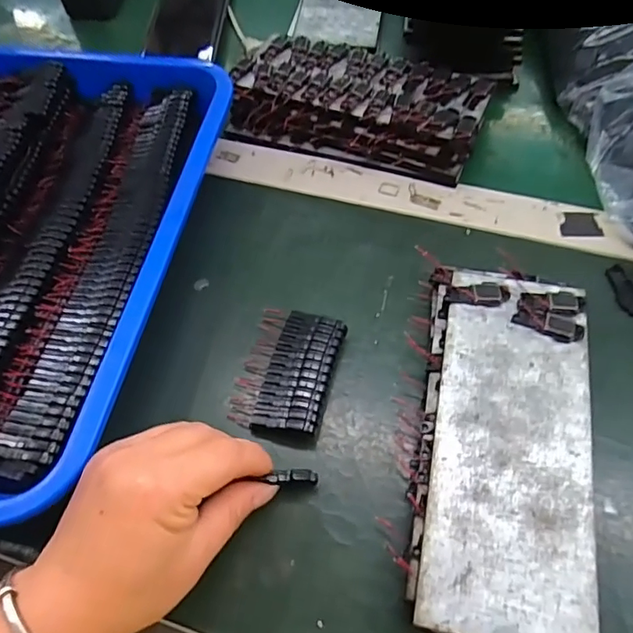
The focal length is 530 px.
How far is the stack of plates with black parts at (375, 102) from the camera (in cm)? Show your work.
Endpoints: (229, 74), (479, 129)
Actual size ≈ 20.7 cm
Apparent size = √((479 - 229)² + (129 - 74)²) = 256 px
Depth = focal length · actual size / apparent size = 530 · 20.7 / 256 = 42.9 cm
